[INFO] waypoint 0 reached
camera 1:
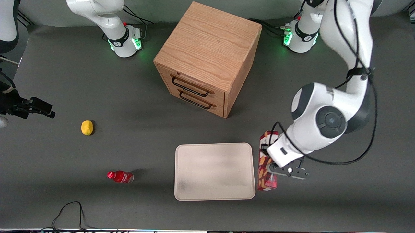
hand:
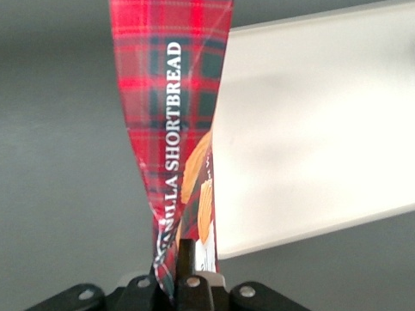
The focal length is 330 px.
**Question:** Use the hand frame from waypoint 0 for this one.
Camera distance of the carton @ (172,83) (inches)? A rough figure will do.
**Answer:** 4 in

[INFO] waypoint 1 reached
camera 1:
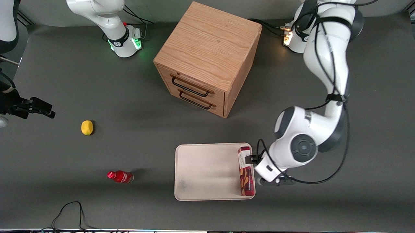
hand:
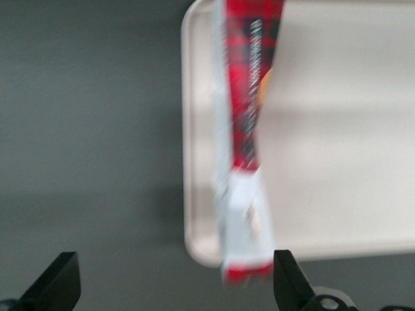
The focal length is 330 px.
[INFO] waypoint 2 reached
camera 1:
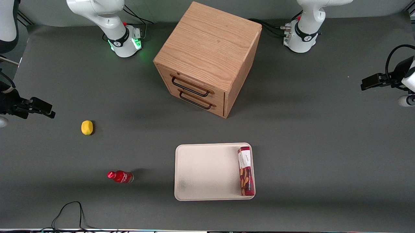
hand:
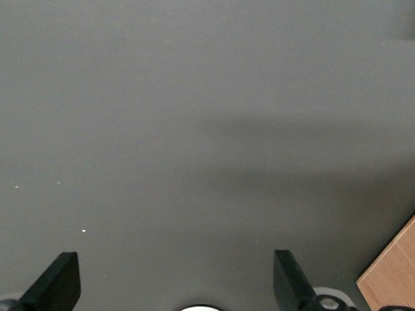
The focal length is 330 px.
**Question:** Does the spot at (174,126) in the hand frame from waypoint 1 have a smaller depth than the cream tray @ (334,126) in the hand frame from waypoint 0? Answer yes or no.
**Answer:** Yes

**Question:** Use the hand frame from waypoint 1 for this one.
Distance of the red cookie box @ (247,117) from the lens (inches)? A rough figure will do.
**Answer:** 10 in

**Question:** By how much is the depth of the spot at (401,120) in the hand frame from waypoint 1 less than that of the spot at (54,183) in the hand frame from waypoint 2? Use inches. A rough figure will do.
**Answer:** 10 in

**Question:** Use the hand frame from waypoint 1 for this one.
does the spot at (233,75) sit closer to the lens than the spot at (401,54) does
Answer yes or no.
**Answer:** Yes

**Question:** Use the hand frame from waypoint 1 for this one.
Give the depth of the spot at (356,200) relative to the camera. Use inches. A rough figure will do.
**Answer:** 15 in

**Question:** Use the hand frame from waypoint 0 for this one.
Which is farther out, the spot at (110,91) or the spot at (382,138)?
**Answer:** The spot at (382,138)

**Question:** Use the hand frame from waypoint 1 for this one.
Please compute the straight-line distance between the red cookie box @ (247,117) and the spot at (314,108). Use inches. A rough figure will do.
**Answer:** 5 in

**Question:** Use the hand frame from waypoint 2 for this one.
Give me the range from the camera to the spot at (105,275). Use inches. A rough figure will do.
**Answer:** 27 in

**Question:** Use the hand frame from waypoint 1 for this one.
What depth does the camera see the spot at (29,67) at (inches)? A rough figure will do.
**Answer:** 12 in

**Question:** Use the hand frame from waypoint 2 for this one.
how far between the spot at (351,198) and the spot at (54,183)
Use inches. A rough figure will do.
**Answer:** 22 in

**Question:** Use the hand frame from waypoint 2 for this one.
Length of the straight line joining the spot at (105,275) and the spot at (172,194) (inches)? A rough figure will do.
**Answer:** 9 in

